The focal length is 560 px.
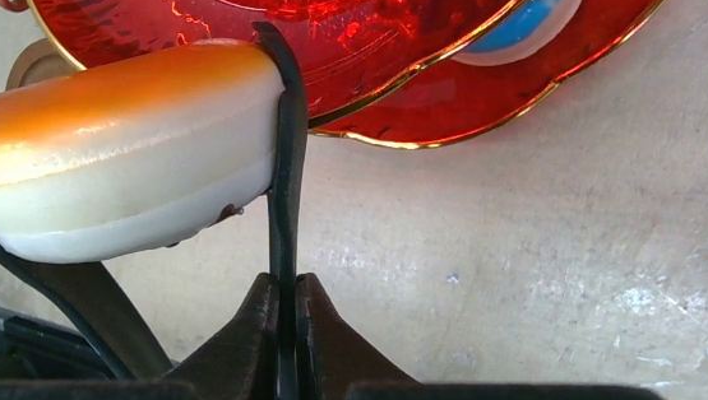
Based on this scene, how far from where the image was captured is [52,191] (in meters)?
0.083

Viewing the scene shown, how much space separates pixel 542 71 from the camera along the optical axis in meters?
0.233

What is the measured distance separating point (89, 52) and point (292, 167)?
0.099m

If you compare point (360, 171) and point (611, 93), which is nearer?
point (611, 93)

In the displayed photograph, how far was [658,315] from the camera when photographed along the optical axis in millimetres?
258

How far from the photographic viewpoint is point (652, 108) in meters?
0.243

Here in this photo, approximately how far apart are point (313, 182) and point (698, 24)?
182mm

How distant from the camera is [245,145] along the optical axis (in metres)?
0.095

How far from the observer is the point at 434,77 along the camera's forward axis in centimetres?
25.5

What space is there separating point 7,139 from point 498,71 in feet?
0.660

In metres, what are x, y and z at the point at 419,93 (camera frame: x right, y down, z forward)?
(0.028, -0.047, 0.253)

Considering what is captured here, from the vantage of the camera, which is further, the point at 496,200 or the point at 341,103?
the point at 496,200

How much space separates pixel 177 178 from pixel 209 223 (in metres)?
0.012

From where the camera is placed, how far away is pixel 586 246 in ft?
0.862

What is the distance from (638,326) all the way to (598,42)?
12.9 centimetres

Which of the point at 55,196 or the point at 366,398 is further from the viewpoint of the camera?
the point at 55,196

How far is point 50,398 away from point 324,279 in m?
0.286

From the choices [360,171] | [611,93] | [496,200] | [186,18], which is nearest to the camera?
[186,18]

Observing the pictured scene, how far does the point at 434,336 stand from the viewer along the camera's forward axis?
29.9 cm

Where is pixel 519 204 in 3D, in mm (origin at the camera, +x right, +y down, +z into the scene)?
(77, 2, 269)

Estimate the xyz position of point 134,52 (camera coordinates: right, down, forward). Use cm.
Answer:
(-6.8, -4.6, 16.8)

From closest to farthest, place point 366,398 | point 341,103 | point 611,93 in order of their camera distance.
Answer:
point 366,398
point 341,103
point 611,93

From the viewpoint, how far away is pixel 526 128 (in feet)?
0.858
